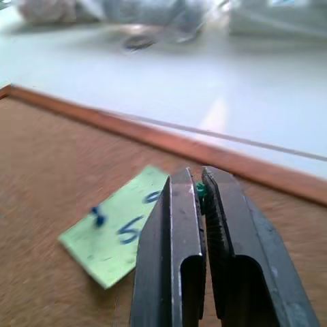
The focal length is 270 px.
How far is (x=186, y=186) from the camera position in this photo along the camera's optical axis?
8.2cm

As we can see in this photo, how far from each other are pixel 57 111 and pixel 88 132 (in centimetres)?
5.8

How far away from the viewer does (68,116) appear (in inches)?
10.22

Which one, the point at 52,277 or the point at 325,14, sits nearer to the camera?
the point at 52,277

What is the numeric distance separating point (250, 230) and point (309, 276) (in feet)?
0.289

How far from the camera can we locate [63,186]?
19.2 centimetres

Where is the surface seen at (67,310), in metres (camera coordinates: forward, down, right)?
(0.130, 0.072, -0.047)

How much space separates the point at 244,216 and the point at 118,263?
0.097 meters

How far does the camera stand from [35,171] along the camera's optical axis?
8.21 inches

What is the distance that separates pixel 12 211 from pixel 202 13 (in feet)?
1.167

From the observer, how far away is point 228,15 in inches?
14.82

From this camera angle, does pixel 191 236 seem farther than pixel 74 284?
No

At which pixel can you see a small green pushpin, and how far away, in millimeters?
(200,189), 86 millimeters

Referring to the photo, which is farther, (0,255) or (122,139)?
(122,139)

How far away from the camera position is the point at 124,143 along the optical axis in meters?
0.218

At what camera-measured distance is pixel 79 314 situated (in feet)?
0.420

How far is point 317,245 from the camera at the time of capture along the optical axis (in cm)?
13.8

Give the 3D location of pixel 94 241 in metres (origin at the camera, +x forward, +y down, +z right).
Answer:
(0.156, 0.046, -0.040)
